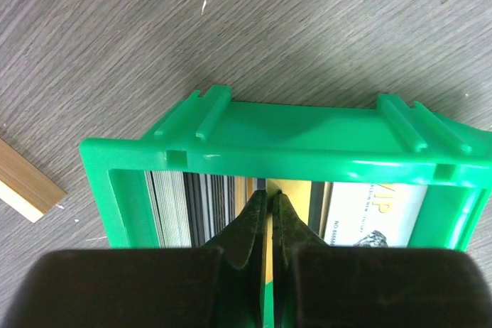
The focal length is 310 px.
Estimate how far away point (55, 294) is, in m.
0.03
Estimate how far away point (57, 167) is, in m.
0.20
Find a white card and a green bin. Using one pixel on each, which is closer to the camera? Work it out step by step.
White card: pixel (373, 211), depth ≈ 17.9 cm
Green bin: pixel (299, 139), depth ≈ 11.7 cm
Compare the depths: 11.7 < 17.9
Closer: green bin
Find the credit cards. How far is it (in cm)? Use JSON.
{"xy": [186, 208], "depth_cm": 16.6}
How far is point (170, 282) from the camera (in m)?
0.03
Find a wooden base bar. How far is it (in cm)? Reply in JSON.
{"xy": [11, 175], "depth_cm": 19.1}
